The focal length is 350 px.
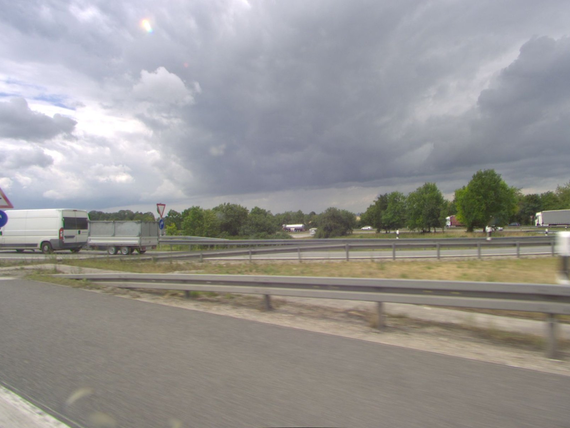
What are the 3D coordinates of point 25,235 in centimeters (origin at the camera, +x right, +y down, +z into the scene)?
(-1434, 114, 2012)

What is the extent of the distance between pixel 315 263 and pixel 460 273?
5104 millimetres

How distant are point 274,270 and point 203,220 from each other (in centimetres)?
6919

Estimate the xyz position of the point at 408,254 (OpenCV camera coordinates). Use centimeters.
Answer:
(664, 211, 1847)

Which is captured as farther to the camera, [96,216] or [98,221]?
[96,216]

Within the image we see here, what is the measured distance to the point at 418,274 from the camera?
34.2ft

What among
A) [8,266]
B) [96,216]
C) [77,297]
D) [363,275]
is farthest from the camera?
[96,216]

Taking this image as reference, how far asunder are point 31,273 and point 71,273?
39.6 inches

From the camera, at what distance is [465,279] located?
949 centimetres

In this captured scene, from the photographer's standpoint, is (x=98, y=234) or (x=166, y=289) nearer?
(x=166, y=289)

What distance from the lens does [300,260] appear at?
1429 centimetres

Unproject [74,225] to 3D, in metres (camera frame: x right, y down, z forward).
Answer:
(-11.56, 0.64, 19.89)

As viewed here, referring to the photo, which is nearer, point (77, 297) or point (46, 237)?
point (77, 297)

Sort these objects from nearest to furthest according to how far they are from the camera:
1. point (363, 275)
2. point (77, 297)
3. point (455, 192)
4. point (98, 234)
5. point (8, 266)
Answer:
point (77, 297)
point (363, 275)
point (8, 266)
point (98, 234)
point (455, 192)

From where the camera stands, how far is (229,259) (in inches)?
590

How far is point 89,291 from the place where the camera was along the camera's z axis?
777 cm

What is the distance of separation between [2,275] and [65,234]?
32.3 feet

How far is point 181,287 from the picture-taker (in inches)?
274

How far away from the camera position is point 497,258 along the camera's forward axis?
1511 cm

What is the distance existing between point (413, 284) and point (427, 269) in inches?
119

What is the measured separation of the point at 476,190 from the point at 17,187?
6916cm

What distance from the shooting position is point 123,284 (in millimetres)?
8088

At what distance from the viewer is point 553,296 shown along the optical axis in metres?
7.16
